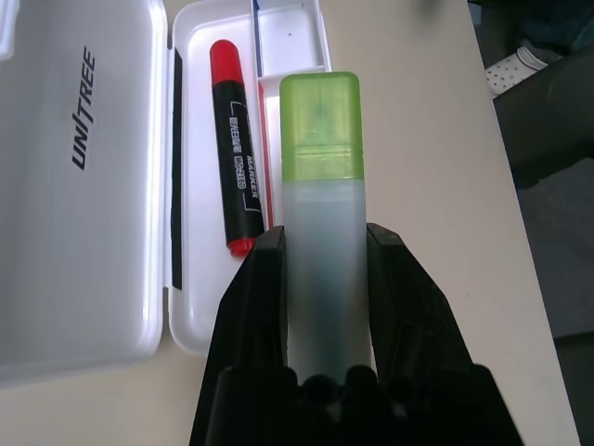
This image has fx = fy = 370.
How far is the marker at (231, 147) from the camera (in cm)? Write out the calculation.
Real size ~ 1.7 cm
Opposite edges: (217, 149), (252, 145)
Size in the image = sqrt((252 - 217)**2 + (149 - 145)**2) = 35 px
Distance = focal length * real size / size in the image = 370 * 1.7 / 35 = 18.0 cm
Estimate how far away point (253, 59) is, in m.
0.21
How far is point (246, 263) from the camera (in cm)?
9.7
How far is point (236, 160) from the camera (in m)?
0.18
